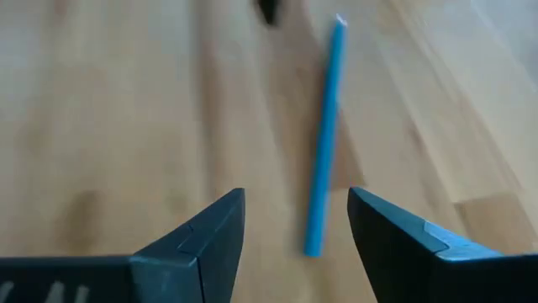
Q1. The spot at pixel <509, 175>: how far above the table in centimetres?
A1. 0.0 cm

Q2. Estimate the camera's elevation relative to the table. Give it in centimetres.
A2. 14.4 cm

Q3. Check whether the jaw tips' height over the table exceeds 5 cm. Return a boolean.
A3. false

